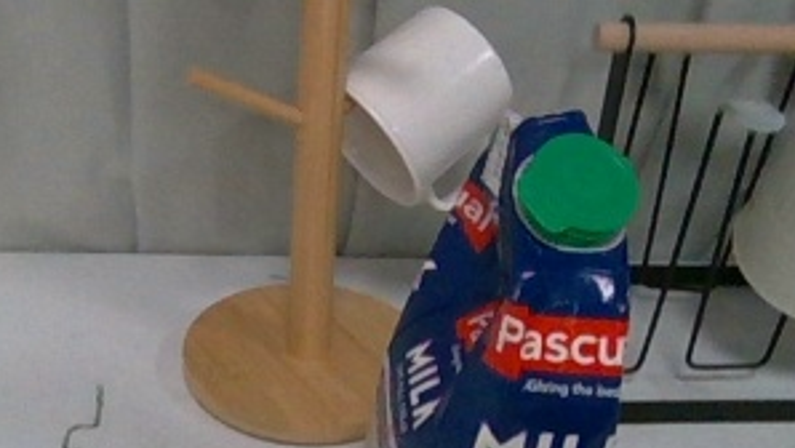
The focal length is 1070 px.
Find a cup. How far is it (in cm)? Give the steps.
Location: (430, 92)
Edge pixels: (374, 184), (466, 21)
Size in pixels = sqrt((466 - 374)**2 + (184 - 21)**2) = 187 px
True size ~ 8.4 cm
Distance = focal length * true size / size in pixels = 1070 * 8.4 / 187 = 48.1 cm
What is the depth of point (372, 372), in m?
0.521
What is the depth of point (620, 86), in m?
0.484
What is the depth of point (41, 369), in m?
0.544
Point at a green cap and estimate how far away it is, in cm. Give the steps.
Location: (577, 188)
Edge pixels: (536, 151), (619, 234)
Size in pixels = sqrt((619 - 536)**2 + (234 - 151)**2) = 117 px
True size ~ 3.1 cm
Distance = focal length * true size / size in pixels = 1070 * 3.1 / 117 = 28.4 cm
